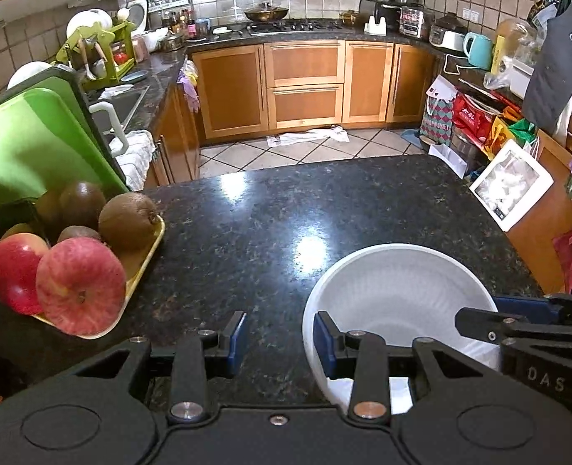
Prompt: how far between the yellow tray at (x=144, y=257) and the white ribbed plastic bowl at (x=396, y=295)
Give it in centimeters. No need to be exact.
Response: It comes to 23 centimeters.

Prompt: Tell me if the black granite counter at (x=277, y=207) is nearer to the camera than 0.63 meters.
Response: yes

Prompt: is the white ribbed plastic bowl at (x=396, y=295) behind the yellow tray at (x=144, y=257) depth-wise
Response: no

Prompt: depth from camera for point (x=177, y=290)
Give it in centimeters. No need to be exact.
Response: 27 centimeters, roughly.

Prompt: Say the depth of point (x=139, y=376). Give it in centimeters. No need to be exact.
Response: Depth: 7 centimeters.

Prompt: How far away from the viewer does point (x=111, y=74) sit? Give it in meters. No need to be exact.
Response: I'd say 1.24 meters.

